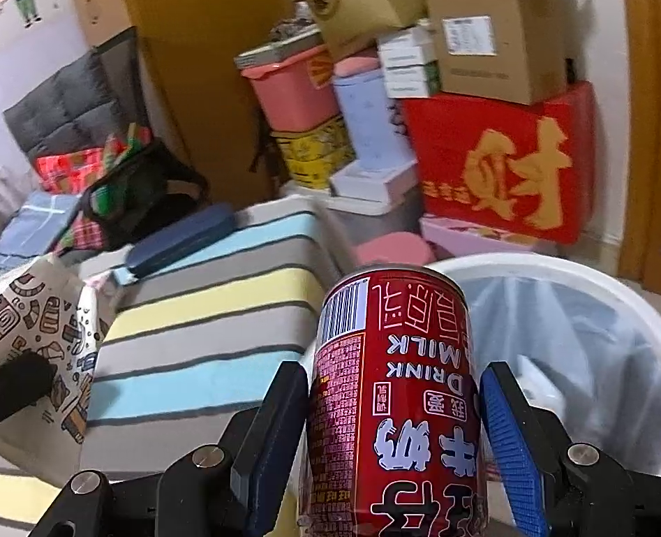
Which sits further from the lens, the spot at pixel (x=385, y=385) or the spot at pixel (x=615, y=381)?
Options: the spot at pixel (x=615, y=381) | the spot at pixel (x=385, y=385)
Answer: the spot at pixel (x=615, y=381)
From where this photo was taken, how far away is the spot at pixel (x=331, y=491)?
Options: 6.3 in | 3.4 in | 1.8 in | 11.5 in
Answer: 3.4 in
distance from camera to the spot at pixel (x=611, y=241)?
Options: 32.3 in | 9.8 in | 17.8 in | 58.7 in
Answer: 32.3 in
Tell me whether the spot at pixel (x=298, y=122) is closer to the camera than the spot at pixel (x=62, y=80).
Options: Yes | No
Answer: No
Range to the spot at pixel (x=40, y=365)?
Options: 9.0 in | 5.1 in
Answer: 5.1 in
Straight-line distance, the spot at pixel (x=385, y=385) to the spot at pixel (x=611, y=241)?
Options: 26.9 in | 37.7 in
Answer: 37.7 in
